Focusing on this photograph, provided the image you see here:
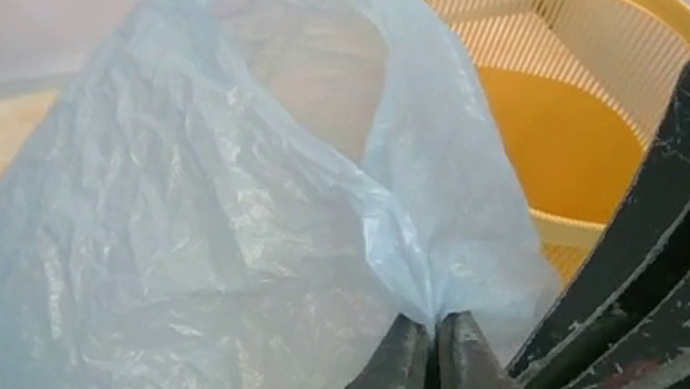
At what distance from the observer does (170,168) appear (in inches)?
7.73

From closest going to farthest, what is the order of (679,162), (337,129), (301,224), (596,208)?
(679,162), (301,224), (337,129), (596,208)

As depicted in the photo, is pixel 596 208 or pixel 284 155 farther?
pixel 596 208

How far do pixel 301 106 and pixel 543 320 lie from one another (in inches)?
3.31

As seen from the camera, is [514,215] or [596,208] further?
[596,208]

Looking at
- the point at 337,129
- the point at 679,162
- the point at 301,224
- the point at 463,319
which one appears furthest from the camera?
the point at 337,129

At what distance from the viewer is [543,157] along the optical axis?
657 mm

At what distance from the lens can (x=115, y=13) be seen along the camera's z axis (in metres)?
0.782

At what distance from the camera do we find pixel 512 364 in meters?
0.162

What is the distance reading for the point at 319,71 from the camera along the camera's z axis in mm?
211

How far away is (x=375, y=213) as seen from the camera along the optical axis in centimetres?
16.9

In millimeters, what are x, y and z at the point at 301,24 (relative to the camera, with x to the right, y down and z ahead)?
(-11, -46, 216)

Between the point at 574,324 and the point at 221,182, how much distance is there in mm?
88

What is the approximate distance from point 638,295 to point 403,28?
0.092 metres

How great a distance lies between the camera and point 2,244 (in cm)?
20.6

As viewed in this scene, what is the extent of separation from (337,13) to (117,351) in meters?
0.103

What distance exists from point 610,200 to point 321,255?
0.506 meters

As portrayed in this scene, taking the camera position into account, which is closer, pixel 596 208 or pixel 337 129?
pixel 337 129

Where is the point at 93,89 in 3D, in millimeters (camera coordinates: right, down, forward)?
(-65, -27, 217)

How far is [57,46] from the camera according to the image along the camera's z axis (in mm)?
779

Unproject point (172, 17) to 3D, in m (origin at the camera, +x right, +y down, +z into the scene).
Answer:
(-0.045, -0.047, 0.218)

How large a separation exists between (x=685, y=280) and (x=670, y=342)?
0.013 m

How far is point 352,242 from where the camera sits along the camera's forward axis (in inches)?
6.81
